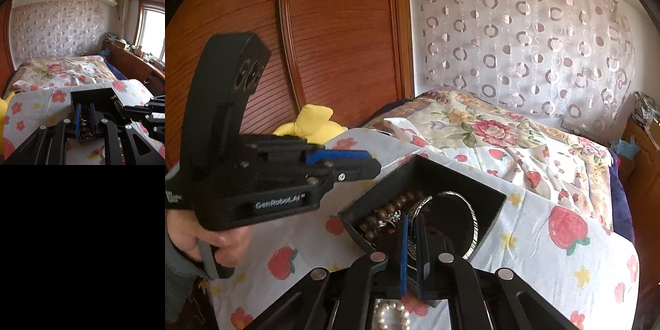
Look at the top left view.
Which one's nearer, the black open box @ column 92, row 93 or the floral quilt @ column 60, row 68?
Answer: black open box
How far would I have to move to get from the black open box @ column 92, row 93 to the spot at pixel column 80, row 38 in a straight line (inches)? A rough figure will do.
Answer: 75
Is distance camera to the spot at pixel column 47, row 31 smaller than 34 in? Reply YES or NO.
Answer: NO
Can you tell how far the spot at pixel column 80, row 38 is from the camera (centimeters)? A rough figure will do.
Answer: 173
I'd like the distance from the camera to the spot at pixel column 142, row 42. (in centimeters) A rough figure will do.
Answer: 130
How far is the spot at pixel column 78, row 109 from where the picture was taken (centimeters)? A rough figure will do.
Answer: 10
